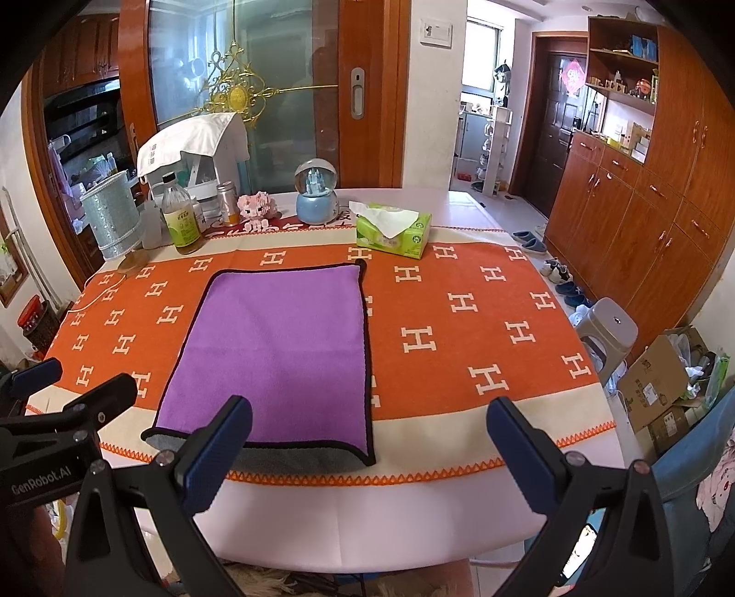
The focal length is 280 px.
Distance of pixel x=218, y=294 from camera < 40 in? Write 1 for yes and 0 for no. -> 1
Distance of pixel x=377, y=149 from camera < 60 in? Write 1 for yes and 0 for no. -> 1
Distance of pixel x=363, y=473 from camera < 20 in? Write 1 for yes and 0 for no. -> 1
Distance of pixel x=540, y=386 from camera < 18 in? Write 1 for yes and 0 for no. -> 1
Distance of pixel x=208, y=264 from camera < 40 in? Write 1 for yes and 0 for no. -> 1
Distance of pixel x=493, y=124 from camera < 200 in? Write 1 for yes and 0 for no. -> 1
